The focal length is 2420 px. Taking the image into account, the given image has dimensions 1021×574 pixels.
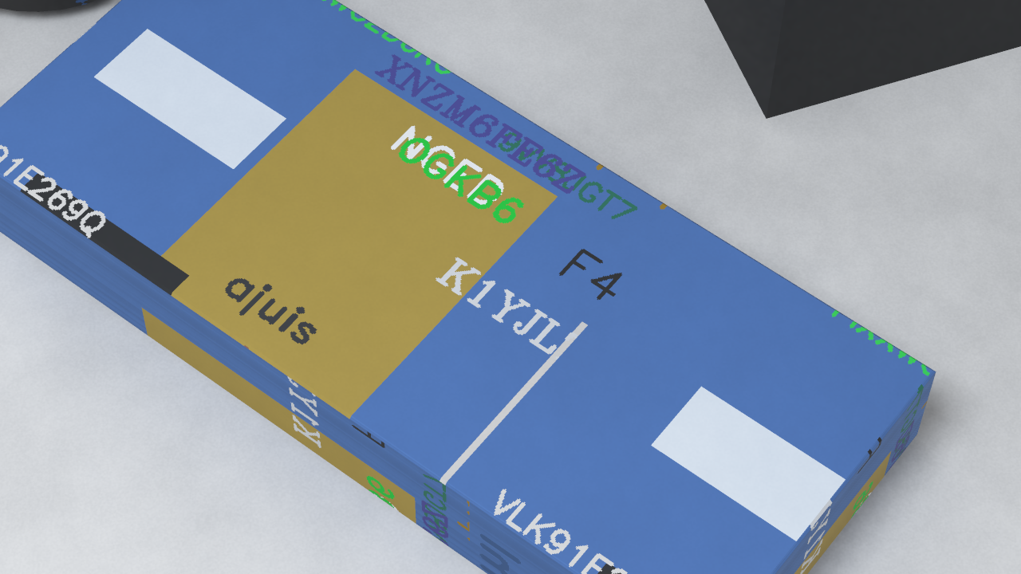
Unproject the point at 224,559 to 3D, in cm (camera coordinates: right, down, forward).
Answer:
(-7.5, 7.2, 63.6)

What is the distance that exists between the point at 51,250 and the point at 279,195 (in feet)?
0.23

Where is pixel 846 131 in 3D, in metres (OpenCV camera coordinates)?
(0.099, -0.046, 0.717)

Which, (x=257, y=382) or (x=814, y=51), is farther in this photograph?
(x=814, y=51)

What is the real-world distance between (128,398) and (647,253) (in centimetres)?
14.7

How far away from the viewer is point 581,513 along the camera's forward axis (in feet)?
1.99

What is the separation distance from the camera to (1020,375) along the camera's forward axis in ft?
2.20

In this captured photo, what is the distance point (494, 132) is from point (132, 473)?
13.6 centimetres

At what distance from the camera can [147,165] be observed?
664 millimetres

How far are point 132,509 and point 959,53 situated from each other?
0.28 m

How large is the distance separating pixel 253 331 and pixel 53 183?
0.07 m

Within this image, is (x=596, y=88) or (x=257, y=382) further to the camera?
(x=596, y=88)

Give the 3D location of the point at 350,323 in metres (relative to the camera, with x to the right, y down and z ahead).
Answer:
(-0.042, 0.010, 0.637)

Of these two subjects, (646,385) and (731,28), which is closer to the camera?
(646,385)

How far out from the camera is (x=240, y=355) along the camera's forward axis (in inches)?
25.19

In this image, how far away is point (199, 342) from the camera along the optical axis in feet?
2.14

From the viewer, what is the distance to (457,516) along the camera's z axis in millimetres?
620

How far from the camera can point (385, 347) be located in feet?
2.08

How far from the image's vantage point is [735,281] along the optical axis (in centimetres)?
64.5

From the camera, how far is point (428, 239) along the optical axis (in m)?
0.65

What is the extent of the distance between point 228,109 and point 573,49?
0.378 feet
